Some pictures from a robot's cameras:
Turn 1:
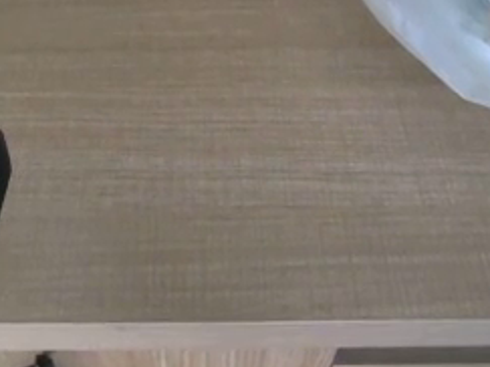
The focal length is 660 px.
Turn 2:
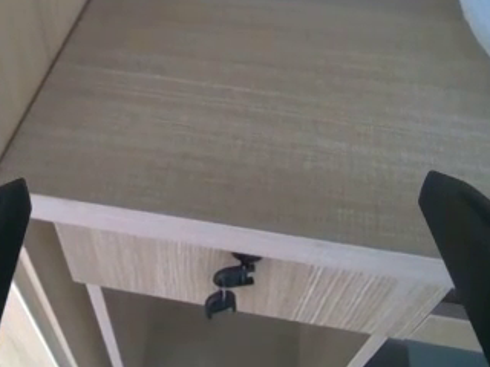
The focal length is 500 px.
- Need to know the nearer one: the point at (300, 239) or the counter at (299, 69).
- The point at (300, 239).
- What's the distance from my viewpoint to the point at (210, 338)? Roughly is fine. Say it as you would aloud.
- Eighty-three centimetres.
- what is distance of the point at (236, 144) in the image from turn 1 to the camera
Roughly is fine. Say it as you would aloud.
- Thirty-two centimetres.
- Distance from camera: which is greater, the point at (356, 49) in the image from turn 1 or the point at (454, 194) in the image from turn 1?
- The point at (356, 49) in the image from turn 1.
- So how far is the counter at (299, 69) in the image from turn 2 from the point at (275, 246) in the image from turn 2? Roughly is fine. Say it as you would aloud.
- Sixteen centimetres.
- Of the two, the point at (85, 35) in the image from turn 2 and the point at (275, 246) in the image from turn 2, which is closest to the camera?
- The point at (275, 246) in the image from turn 2.
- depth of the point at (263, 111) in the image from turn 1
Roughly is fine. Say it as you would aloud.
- Thirty-four centimetres.
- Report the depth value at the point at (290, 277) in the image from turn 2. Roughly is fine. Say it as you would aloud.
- Thirty-seven centimetres.
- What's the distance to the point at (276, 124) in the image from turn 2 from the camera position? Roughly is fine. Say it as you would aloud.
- Thirty-seven centimetres.
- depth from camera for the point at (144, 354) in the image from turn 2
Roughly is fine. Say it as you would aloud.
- Seventy-nine centimetres.
